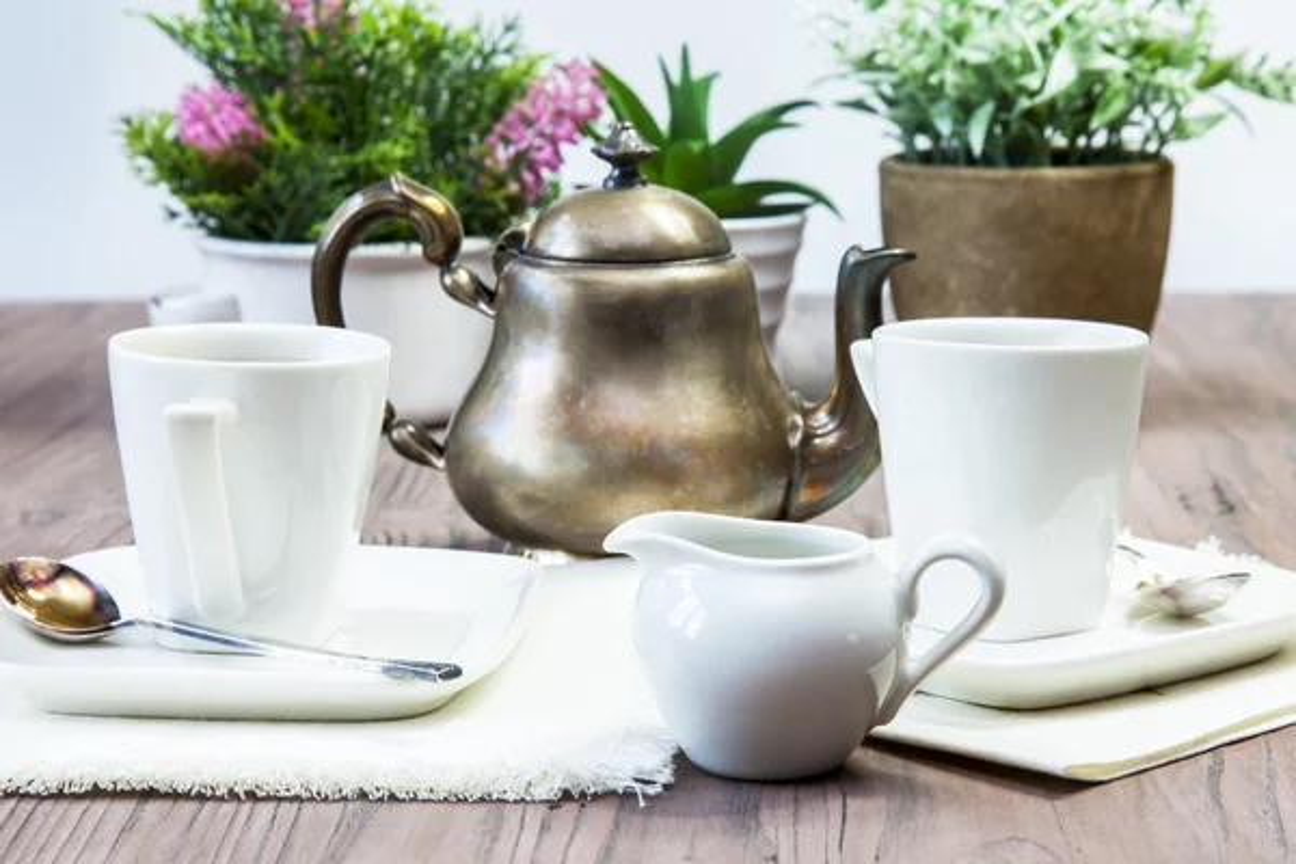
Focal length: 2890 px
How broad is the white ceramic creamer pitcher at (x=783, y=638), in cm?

roughly 10.3 centimetres

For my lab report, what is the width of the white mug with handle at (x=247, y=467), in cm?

Maybe 8.1 centimetres.

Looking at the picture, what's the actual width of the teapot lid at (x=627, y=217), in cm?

Somewhere near 7.0 centimetres.

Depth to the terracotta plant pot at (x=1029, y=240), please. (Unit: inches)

The terracotta plant pot at (x=1029, y=240) sits about 55.9 inches away.

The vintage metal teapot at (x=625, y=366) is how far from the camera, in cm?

Roughly 109.8 centimetres.

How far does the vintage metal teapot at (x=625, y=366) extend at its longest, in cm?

I'd say 22.6 centimetres.

